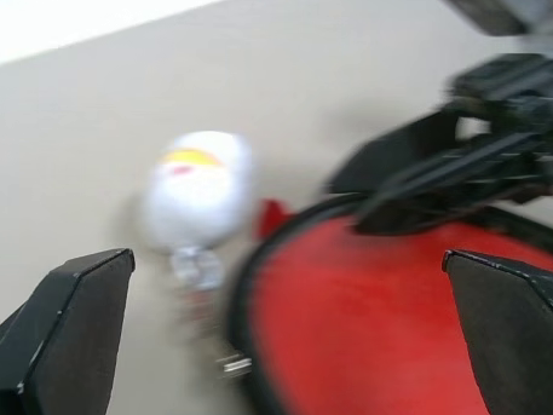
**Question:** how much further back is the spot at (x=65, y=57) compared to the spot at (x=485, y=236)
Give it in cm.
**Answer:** Just about 21.8 centimeters.

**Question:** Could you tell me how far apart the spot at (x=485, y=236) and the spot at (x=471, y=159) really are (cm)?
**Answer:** 5.9 centimeters or so.

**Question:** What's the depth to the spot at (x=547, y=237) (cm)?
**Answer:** Roughly 23.3 centimeters.

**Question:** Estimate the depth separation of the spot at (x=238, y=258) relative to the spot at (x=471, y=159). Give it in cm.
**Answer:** It's 5.2 centimeters deeper.

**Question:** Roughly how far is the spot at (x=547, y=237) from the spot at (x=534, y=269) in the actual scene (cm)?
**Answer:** 17.2 centimeters

